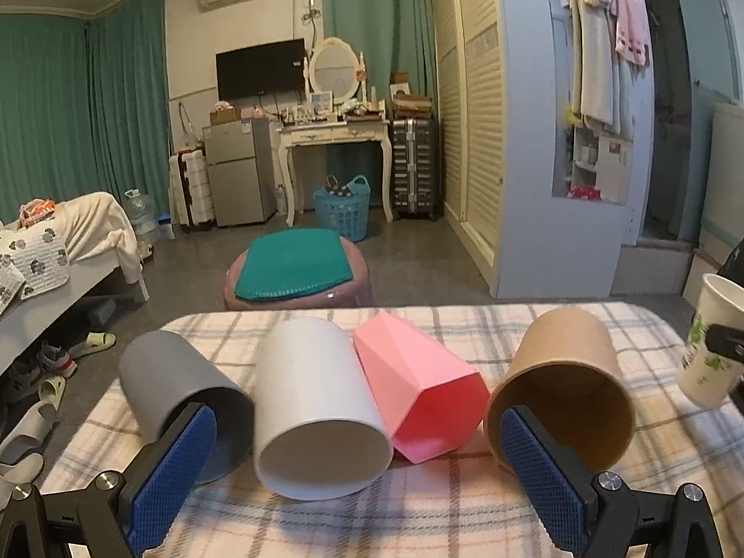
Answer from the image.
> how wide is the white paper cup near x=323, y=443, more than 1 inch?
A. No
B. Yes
B.
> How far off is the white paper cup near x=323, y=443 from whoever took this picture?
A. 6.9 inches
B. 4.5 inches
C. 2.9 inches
A.
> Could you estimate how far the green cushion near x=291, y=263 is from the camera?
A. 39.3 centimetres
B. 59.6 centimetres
B.
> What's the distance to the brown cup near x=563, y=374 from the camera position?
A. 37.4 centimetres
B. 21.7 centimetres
B.
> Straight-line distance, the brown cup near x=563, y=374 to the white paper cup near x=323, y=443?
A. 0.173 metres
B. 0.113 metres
A.
